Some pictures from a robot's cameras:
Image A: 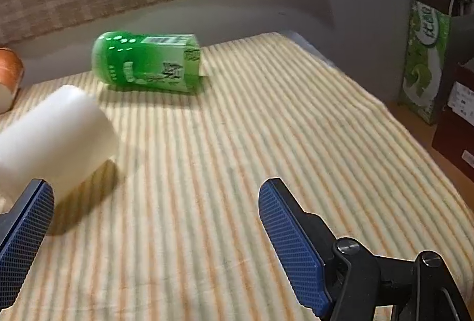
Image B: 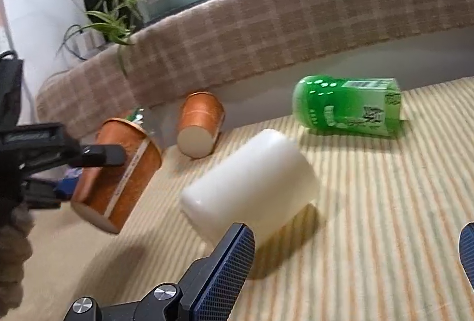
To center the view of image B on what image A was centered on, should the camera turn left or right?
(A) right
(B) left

(A) right

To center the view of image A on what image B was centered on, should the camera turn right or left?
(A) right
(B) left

(B) left

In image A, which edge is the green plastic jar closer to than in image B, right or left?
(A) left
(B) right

(A) left

